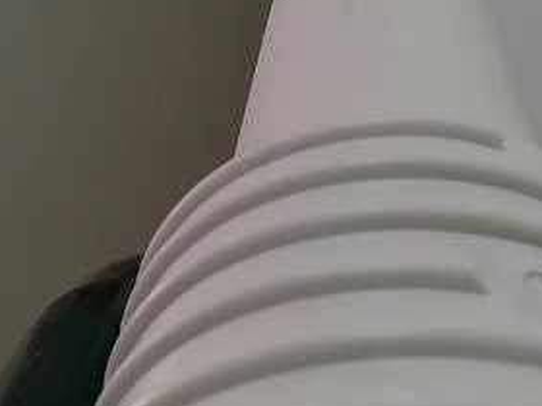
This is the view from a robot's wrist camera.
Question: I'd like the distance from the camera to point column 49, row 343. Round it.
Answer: roughly 0.07 meters

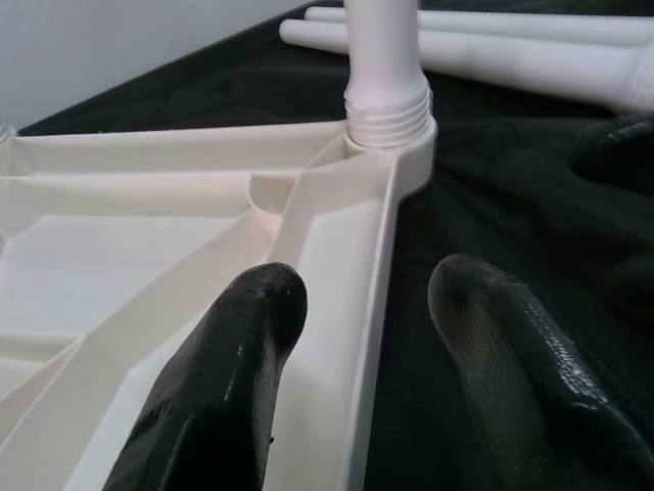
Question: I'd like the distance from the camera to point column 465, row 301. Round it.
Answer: roughly 0.08 meters

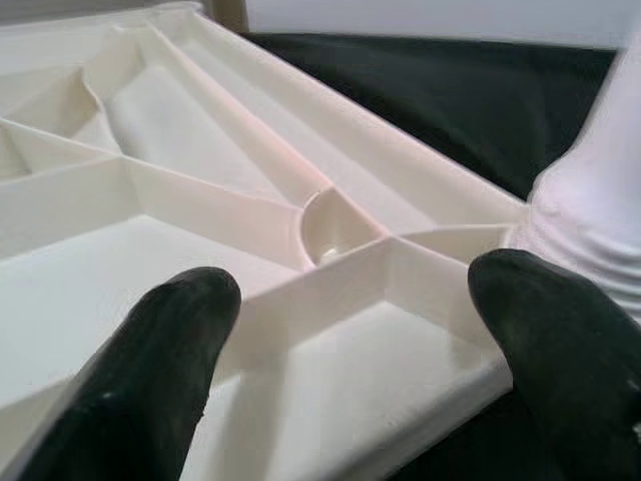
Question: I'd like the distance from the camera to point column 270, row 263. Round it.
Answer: roughly 0.16 meters

